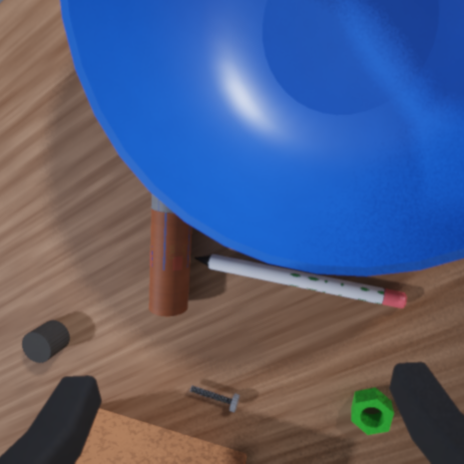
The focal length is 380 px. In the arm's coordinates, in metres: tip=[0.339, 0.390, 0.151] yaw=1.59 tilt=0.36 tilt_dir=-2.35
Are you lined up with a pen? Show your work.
Pen: at (305, 280)
Spot straight below the gripper: (288, 280)
Gap right in the image ≈ 0.009 m
Gap up in the image ≈ 0.000 m
Image right, in the arm's axes = (cos(yaw), sin(yaw)) = (cos(1.59), sin(1.59)) = (-0.019, 1.000)
Image up, in the arm's axes = (-sin(yaw), cos(yaw)) = (-1.000, -0.019)
Move = gap right × image right + gap up × image up = 0.009 × (-0.019, 1.000) + 0.000 × (-1.000, -0.019) = (0.000, 0.009) m
Goal = tip + move = (0.339, 0.390) + (0.000, 0.009) = (0.339, 0.399) m
Distance to move = √(0.000² + 0.009²) = 0.009 m
Lined up (within 0.02 m)? 0.009 < 0.02, so yes
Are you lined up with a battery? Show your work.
Battery: at (169, 261)
Spot straight below the gripper: (288, 280)
Gap right in the image ≈ -0.059 m
Gap up in the image ≈ 0.011 m
Image right, in the arm's axes = (cos(yaw), sin(yaw)) = (cos(1.59), sin(1.59)) = (-0.019, 1.000)
Image up, in the arm's axes = (-sin(yaw), cos(yaw)) = (-1.000, -0.019)
Move = gap right × image right + gap up × image up = -0.059 × (-0.019, 1.000) + 0.011 × (-1.000, -0.019) = (-0.010, -0.059) m
Goal = tip + move = (0.339, 0.390) + (-0.010, -0.059) = (0.329, 0.331) m
Distance to move = √((-0.010)² + (-0.059)²) = 0.060 m
Lined up (within 0.02 m)? 0.060 ≥ 0.02, so no
